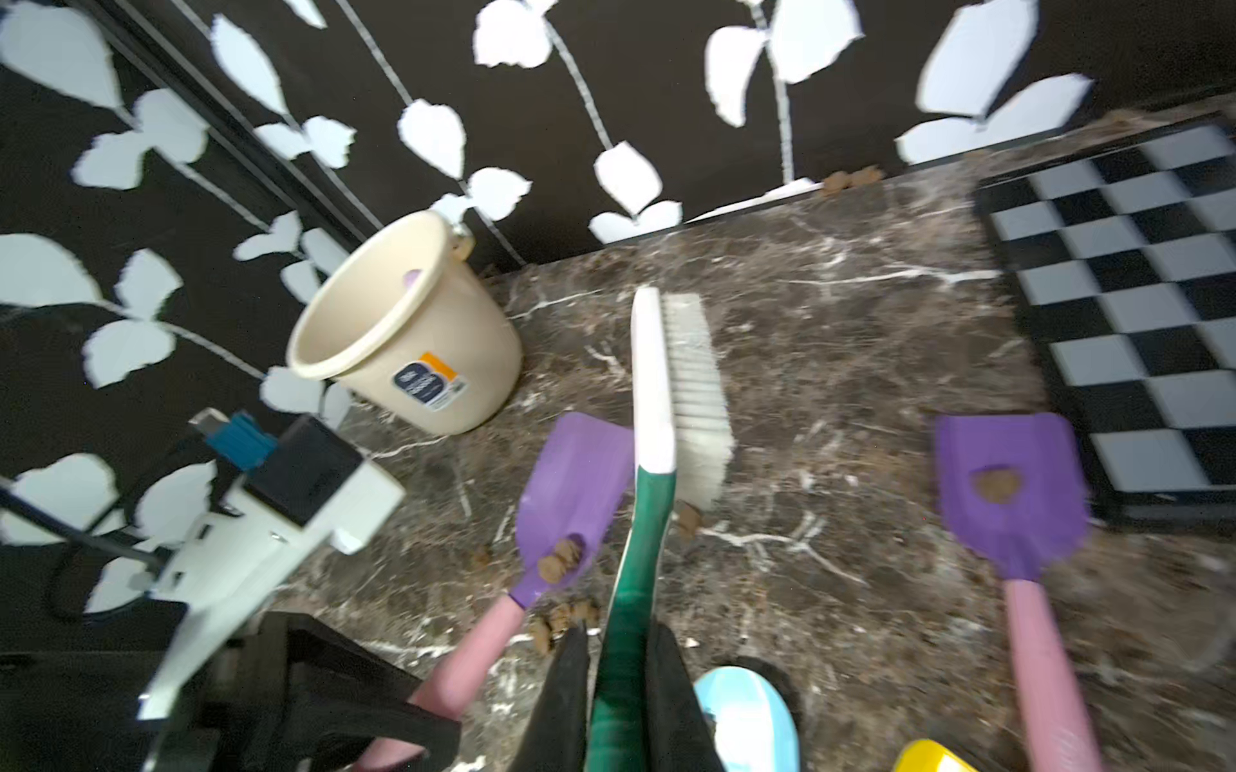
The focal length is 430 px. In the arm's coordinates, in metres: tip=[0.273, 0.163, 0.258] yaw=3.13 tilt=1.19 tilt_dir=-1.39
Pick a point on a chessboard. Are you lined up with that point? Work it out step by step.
Chessboard: pixel (1109, 226)
Going straight down, the gripper lands at: (614, 643)
Gap right in the picture ≈ 0.289 m
Gap up in the picture ≈ 0.264 m
Picture right, in the arm's axes = (cos(yaw), sin(yaw)) = (cos(3.13), sin(3.13)) = (-1.000, 0.012)
Picture up, in the arm's axes = (-sin(yaw), cos(yaw)) = (-0.012, -1.000)
Move = gap right · picture right + gap up · picture up = 0.289 · (-1.000, 0.012) + 0.264 · (-0.012, -1.000) = (-0.292, -0.261) m
New position = tip + move = (0.273, 0.163) + (-0.292, -0.261) = (-0.019, -0.098) m
Length of the move = √((-0.292)² + (-0.261)²) = 0.392 m
Lined up (within 0.02 m)? 0.392 ≥ 0.02, so no
